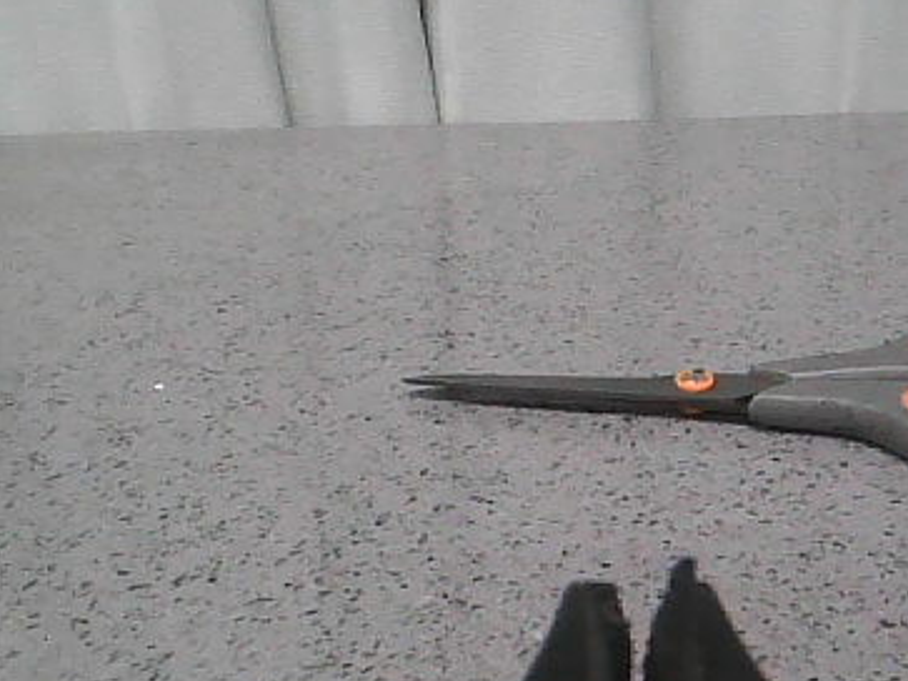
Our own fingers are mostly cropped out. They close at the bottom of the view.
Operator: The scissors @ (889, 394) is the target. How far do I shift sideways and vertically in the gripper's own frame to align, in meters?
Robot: right: 0.068 meters, then down: 0.058 meters
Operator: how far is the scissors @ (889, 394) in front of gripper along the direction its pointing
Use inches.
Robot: 7.7 inches
